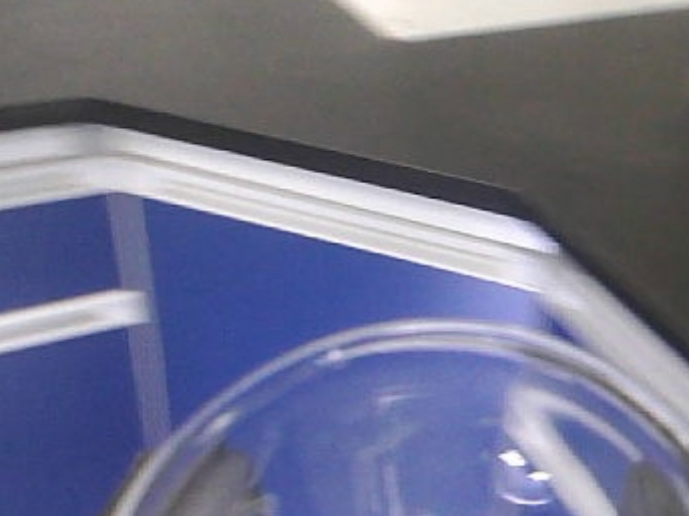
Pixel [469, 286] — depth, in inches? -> About 32 inches.
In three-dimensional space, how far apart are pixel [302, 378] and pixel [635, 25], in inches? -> About 42 inches.
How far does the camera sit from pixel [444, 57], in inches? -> About 39 inches.
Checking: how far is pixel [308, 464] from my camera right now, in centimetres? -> About 12 centimetres.
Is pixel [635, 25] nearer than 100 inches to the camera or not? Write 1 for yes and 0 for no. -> 1
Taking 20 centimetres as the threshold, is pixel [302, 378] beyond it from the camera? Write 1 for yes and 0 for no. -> 0
